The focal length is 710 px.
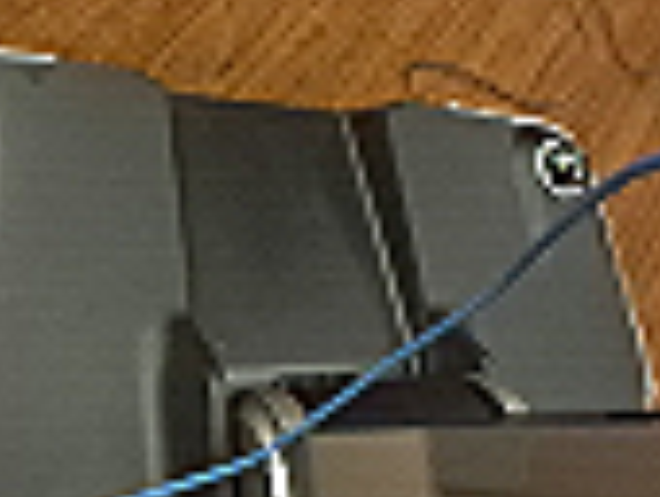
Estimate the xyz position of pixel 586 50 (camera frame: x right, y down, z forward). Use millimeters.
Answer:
(414, -322, 1217)

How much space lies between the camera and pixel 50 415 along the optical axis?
391mm

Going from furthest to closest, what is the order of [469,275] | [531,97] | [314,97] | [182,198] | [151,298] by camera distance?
[531,97], [314,97], [469,275], [182,198], [151,298]

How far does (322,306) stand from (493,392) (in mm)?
154

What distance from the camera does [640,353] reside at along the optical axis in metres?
0.662

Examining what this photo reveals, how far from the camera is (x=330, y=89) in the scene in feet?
3.095

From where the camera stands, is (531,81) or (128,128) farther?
(531,81)

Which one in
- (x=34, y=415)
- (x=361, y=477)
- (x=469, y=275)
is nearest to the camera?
(x=361, y=477)

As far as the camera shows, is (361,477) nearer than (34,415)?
Yes

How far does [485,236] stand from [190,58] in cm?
43.9

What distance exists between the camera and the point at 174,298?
1.474ft

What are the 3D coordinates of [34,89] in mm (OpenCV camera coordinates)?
(-197, -106, 460)

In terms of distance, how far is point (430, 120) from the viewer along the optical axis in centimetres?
63.4

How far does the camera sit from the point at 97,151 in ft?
1.523

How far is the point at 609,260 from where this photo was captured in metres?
0.679

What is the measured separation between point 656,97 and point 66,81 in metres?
1.101

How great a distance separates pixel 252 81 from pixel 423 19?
306mm

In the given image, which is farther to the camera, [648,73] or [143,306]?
[648,73]

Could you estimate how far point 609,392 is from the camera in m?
0.629

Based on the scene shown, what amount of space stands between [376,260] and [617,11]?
0.919 m

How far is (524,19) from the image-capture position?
1158 mm

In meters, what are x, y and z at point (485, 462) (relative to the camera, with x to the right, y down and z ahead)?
(0.065, 0.091, 0.300)

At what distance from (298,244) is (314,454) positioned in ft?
0.794
